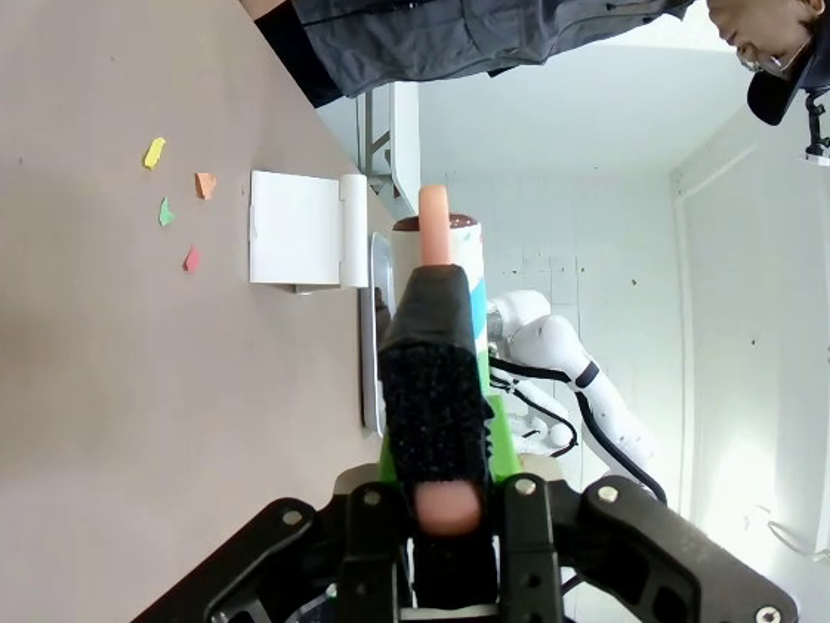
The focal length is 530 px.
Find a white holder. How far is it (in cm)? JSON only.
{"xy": [308, 219], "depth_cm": 48.8}
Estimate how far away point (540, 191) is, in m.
4.172
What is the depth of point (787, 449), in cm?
228.5
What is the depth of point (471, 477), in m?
0.099
